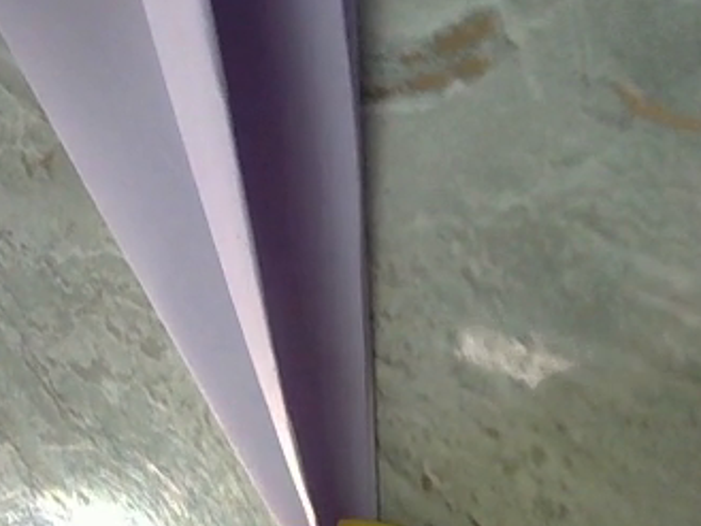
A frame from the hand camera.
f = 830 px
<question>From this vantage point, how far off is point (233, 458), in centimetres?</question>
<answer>about 11 centimetres</answer>
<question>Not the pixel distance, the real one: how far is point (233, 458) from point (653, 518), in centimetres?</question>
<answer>about 6 centimetres</answer>
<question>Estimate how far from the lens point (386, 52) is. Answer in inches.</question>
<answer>about 3 inches</answer>
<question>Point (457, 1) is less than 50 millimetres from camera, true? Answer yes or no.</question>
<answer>no</answer>
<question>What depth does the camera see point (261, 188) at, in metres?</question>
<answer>about 0.10 metres</answer>
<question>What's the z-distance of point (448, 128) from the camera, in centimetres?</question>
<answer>about 8 centimetres</answer>
